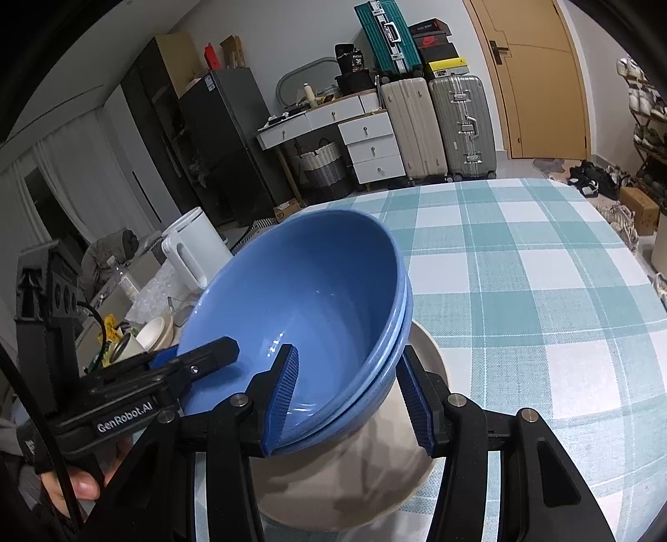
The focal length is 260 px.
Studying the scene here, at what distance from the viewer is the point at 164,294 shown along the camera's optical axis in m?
0.73

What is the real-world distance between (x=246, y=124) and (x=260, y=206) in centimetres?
80.6

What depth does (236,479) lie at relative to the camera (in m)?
0.04

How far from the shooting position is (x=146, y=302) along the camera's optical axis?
700mm

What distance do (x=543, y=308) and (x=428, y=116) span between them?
172.1cm

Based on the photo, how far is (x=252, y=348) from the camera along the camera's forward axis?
0.679 ft

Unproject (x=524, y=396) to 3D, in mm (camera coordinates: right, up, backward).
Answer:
(157, -97, -167)

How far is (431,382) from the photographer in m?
0.09

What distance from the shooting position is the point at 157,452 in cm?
4.9

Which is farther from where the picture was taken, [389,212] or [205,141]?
[205,141]

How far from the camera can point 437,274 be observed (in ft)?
1.07

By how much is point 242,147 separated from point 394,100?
130.8 cm

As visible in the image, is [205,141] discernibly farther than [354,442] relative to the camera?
Yes

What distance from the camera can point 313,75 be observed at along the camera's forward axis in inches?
65.20

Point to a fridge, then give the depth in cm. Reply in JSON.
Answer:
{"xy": [217, 146], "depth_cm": 188.7}

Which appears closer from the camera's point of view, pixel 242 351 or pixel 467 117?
pixel 242 351

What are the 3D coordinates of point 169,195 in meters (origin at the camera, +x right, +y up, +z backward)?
(-2.244, 1.148, -2.509)

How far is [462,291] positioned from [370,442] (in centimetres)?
20.3
